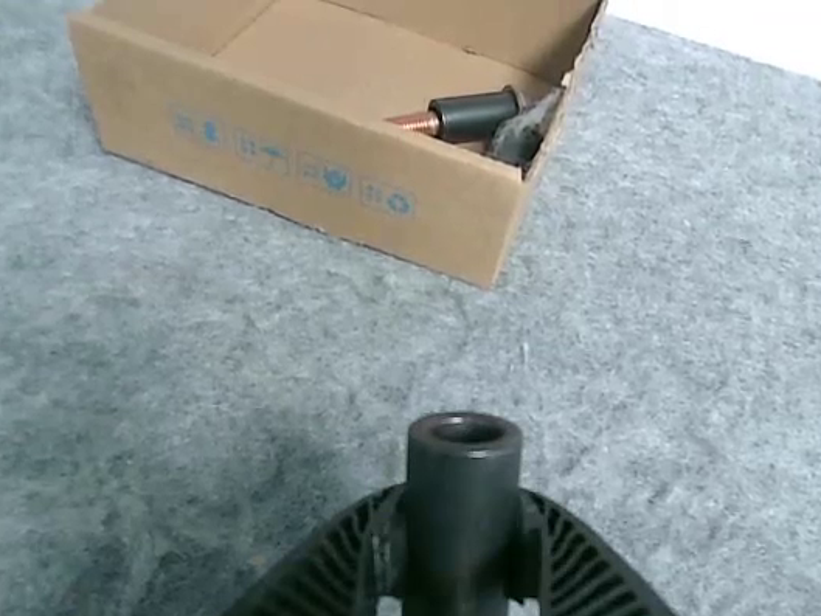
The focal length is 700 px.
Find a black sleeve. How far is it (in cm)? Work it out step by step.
Location: (461, 467)
Edges: (407, 528), (515, 533)
Apparent size = √((515 − 407)² + (533 − 528)²) = 108 px
Physical size ≈ 1.8 cm
Depth = focal length × physical size ÷ apparent size = 700 × 1.8 ÷ 108 = 11.7 cm
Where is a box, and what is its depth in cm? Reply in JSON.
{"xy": [295, 173], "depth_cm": 23.4}
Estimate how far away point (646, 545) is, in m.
0.203
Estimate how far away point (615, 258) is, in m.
0.275
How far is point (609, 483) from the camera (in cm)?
21.3
